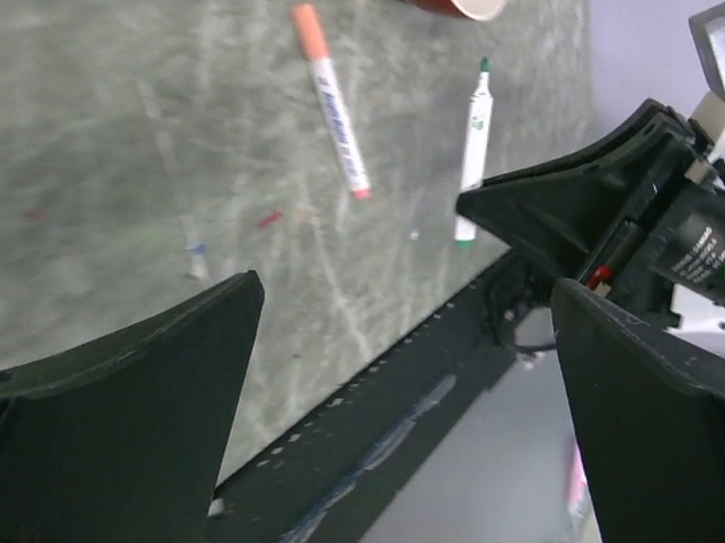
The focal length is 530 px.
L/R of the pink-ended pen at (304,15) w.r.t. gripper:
left
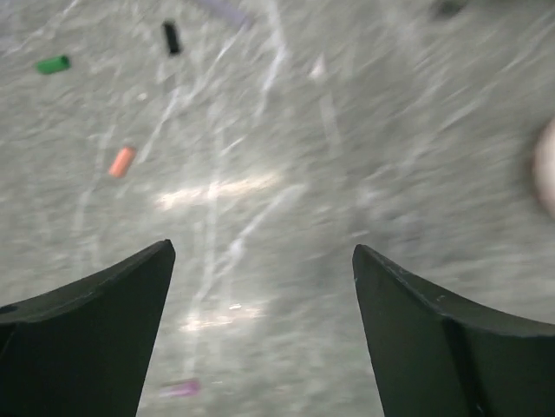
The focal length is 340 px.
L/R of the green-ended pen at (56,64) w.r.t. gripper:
left
